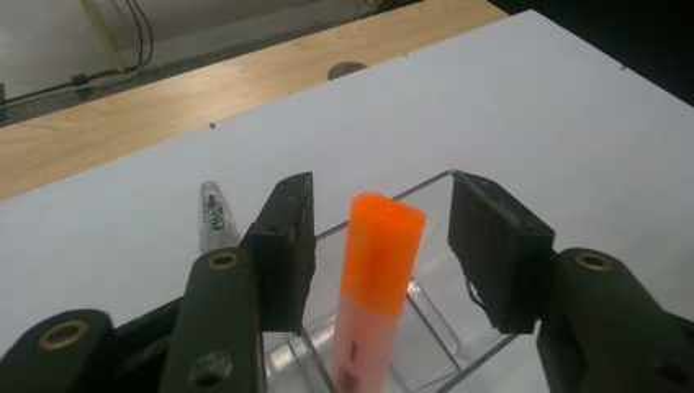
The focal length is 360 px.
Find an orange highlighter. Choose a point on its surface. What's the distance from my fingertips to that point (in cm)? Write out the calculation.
Where the fingertips would meet: at (378, 202), depth ≈ 11.2 cm
Orange highlighter: at (387, 223), depth ≈ 11.1 cm
Forward = object depth - fingertip depth = 11.1 - 11.2 = -0.1 cm
Right of the fingertips ≈ 0.3 cm
Down from the fingertips ≈ 0.6 cm
Straight-line distance = sqrt(forward^2 + right^2 + down^2) = sqrt((-0.1)^2 + 0.3^2 + 0.6^2) = 0.7 cm
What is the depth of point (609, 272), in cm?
6.6
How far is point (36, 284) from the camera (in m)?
0.206
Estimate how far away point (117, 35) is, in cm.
136.5
